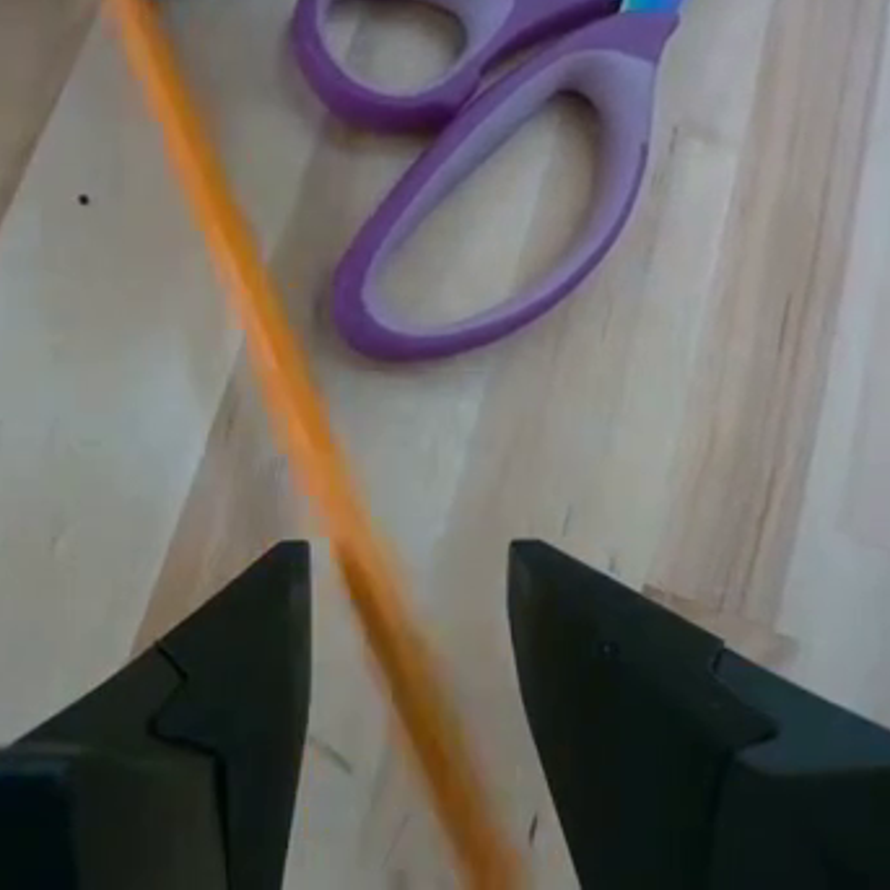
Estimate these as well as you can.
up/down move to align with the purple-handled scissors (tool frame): up 3.1 in
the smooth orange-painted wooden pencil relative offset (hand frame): right 0.2 in; down 1.7 in; forward 1.0 in
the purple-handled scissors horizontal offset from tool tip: right 1.7 in
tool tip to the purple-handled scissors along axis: 3.7 in
